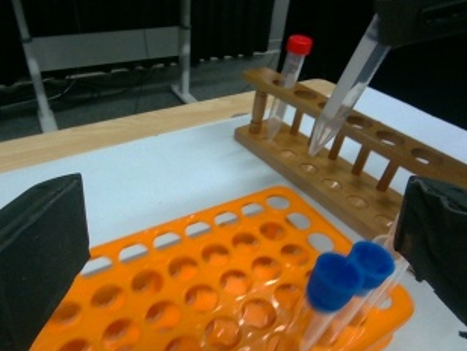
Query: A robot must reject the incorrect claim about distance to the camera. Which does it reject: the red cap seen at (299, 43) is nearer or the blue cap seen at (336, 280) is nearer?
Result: The red cap is nearer
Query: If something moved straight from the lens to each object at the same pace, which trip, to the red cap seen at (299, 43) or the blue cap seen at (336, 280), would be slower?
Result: The red cap
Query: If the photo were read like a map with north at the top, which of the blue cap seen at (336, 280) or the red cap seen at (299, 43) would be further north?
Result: The red cap
